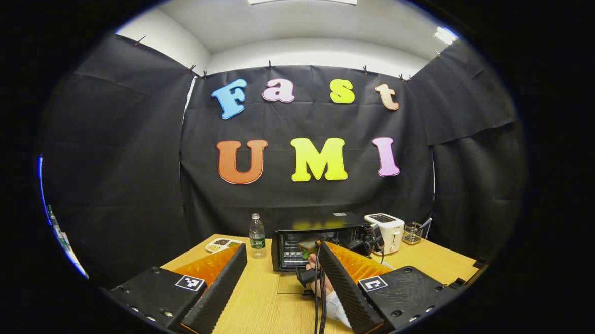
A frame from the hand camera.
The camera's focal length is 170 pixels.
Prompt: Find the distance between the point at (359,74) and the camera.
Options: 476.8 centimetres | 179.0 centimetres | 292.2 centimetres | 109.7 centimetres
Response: 109.7 centimetres

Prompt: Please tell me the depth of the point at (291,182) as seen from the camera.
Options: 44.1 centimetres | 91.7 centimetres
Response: 91.7 centimetres

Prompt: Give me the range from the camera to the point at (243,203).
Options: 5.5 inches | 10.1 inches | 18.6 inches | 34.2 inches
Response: 34.2 inches

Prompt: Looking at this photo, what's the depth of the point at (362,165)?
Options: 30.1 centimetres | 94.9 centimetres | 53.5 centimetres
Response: 94.9 centimetres

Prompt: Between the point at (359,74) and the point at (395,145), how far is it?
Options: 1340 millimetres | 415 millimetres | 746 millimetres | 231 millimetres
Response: 746 millimetres

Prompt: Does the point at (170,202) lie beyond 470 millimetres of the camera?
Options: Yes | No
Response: Yes

